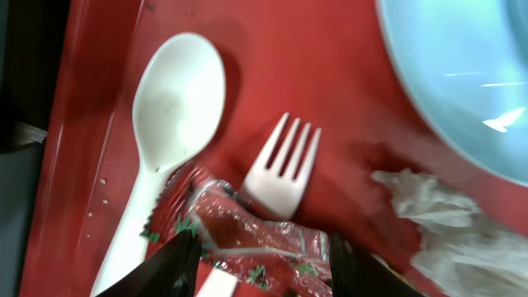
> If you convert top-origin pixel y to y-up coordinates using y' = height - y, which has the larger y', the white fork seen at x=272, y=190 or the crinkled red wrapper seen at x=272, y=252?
the white fork
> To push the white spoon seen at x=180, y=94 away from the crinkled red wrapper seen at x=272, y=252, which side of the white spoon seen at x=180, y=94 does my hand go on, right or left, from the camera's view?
right
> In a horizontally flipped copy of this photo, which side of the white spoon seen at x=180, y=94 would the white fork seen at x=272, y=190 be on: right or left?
left
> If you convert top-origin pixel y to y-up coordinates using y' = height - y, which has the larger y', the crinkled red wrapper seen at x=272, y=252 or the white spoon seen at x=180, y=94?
the white spoon
